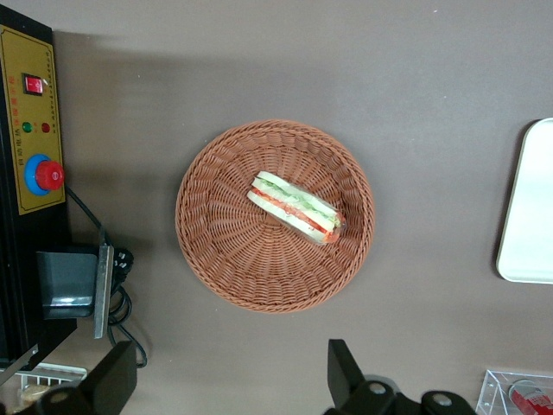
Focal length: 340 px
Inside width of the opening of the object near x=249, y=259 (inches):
10.7
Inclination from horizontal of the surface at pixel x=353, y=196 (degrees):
63
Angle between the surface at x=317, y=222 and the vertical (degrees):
58
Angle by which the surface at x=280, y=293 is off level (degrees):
55
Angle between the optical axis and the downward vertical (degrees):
12
